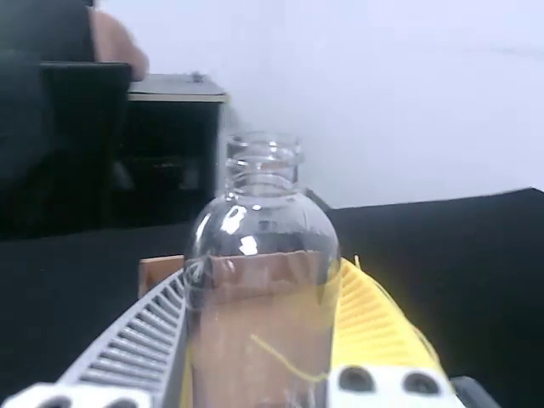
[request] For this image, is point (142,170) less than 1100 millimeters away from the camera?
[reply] Nope
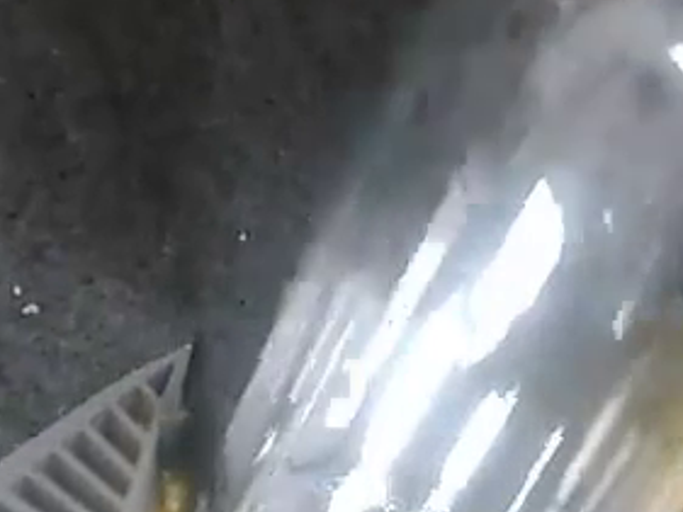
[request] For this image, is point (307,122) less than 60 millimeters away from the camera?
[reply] Nope
